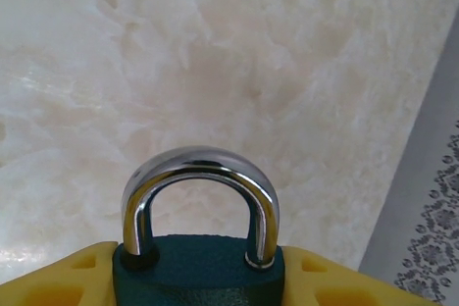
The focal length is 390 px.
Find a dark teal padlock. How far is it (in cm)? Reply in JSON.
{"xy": [198, 296], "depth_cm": 7.6}
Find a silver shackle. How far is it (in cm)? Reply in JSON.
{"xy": [205, 163], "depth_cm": 7.6}
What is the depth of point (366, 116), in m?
0.479
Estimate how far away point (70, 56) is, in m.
0.220
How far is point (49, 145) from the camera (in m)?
0.226
